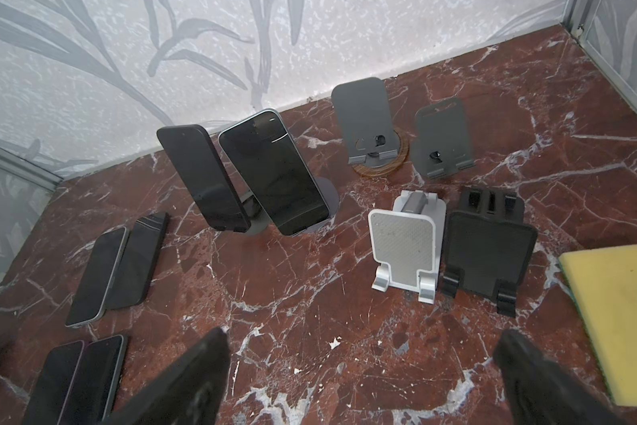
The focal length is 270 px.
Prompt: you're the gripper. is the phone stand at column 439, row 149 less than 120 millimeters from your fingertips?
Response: no

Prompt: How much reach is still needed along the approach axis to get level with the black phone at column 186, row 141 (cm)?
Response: 24.2 centimeters in the pointing direction.

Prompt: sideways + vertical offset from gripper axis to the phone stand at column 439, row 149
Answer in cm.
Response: Move the gripper 10.5 centimeters to the right and 2.8 centimeters down.

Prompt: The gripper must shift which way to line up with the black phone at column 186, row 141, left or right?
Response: From what I can see, left.

